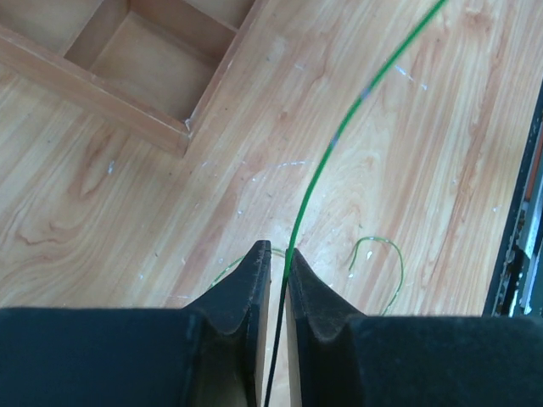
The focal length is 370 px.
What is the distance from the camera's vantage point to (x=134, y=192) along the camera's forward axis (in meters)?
0.26

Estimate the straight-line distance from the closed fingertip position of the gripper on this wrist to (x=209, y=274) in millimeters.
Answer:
135

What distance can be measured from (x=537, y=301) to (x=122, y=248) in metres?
0.41

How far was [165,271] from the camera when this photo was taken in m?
0.26

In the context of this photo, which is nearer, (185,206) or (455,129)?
(185,206)

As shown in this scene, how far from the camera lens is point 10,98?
0.25m

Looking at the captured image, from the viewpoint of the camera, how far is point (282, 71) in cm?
32.3

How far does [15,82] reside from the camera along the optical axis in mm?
251

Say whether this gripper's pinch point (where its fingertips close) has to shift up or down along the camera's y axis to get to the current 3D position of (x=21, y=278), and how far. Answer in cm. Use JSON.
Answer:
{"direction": "down", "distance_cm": 2.7}

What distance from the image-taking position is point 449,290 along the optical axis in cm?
33.9

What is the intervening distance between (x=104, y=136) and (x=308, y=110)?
6.58 inches

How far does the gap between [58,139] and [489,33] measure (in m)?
0.47

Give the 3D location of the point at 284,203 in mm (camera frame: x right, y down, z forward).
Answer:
(11, 0, 301)

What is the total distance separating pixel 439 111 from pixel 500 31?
162 mm

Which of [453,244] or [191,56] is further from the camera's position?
[453,244]

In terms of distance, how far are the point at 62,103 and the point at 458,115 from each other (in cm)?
36.9

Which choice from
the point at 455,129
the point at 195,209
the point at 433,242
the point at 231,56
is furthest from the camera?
the point at 455,129

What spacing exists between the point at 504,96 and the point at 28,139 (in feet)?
1.54

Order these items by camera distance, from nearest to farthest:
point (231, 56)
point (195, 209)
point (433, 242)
point (231, 56), point (195, 209), point (433, 242)

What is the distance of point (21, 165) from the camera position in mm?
243

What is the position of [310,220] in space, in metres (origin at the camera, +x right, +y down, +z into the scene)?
(0.032, 0.015, 0.305)

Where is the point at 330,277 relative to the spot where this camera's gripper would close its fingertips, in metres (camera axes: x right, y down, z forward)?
(0.047, 0.041, 0.153)

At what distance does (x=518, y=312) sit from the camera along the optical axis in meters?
0.36

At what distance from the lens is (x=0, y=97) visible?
0.25 m

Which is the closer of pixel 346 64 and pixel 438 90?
pixel 346 64

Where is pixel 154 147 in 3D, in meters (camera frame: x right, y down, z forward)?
(-0.087, -0.041, 0.274)

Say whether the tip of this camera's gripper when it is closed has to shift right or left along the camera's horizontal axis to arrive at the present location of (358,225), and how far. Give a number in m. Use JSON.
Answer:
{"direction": "right", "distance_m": 0.074}
